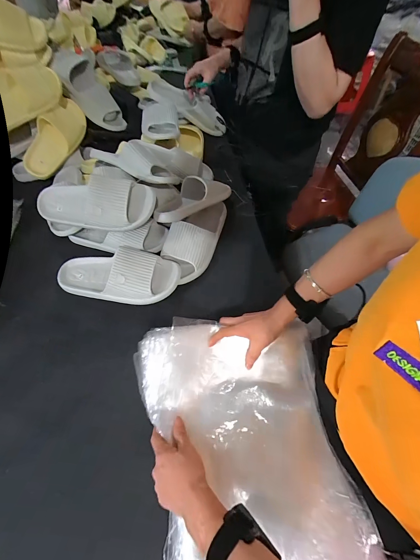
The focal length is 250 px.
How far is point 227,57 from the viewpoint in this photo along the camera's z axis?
805 mm

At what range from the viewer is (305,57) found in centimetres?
55.3

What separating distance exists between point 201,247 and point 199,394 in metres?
0.327

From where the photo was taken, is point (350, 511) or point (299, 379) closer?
point (350, 511)

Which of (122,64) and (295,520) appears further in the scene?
(122,64)

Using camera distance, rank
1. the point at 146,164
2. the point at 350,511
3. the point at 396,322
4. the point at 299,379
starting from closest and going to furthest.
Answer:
1. the point at 396,322
2. the point at 350,511
3. the point at 299,379
4. the point at 146,164

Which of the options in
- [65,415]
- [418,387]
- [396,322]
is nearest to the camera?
[418,387]

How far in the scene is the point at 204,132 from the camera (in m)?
0.950

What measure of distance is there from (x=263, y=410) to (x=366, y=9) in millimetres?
825

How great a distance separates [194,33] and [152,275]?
144.1cm

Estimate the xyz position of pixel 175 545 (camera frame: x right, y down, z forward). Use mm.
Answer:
(-45, 344, 326)

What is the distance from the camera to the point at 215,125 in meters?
0.951

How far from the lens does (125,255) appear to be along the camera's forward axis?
0.558 metres

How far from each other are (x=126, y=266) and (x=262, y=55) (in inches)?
26.28

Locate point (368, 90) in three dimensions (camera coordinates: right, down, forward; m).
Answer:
(0.676, -0.809, 1.071)

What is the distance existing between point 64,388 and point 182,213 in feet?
1.504

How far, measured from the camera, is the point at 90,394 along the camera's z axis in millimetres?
532

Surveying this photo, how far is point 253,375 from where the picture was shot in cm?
45.3

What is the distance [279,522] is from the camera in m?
0.330

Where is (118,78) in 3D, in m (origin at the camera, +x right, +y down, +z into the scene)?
(-0.374, -0.821, 1.025)

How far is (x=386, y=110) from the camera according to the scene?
3.755ft

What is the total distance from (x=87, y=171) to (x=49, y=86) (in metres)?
0.249

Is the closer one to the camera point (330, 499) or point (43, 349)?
point (330, 499)
